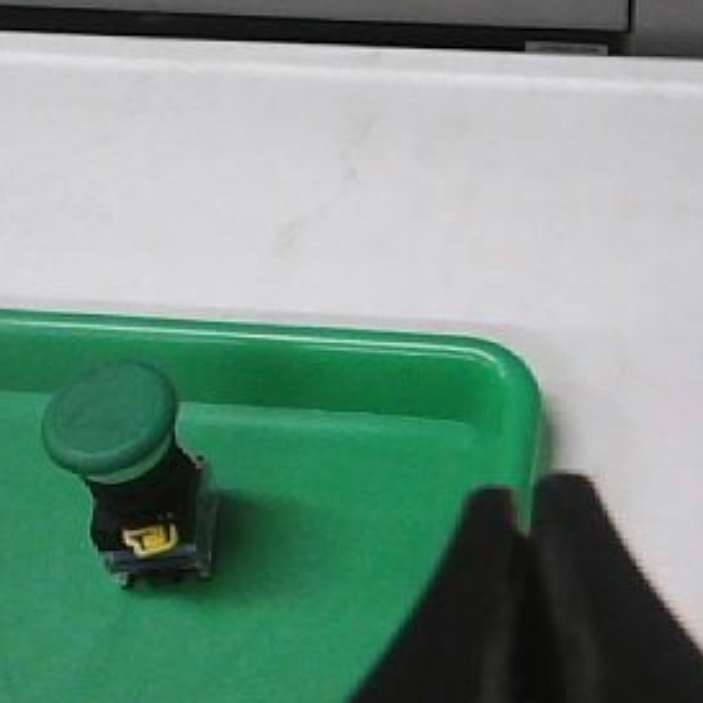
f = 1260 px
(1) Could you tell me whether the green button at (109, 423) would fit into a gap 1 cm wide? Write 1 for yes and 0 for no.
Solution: 0
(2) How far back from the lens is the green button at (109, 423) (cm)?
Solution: The depth is 36.5 cm.
